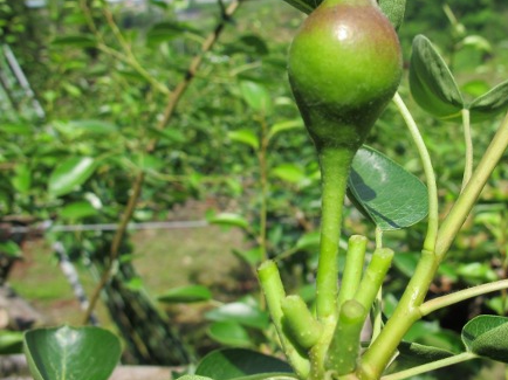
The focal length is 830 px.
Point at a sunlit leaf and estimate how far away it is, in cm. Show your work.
Location: (386, 191)
Endpoints: (354, 159), (418, 221)
Size in pixels = sqrt((418 - 354)**2 + (221 - 159)**2) = 89 px
Actual size ~ 2.0 cm
Depth = focal length * actual size / size in pixels = 830 * 2.0 / 89 = 18.7 cm
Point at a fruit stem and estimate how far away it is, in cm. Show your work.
Location: (331, 226)
Endpoints: (324, 319), (336, 146)
Size in pixels = sqrt((336 - 324)**2 + (319 - 146)**2) = 173 px
Actual size ~ 3.1 cm
Depth = focal length * actual size / size in pixels = 830 * 3.1 / 173 = 14.9 cm
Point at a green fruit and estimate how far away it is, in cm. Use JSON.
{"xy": [344, 62], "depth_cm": 13.6}
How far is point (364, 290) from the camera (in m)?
0.145
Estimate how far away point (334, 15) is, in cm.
13.7
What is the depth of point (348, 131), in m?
0.145
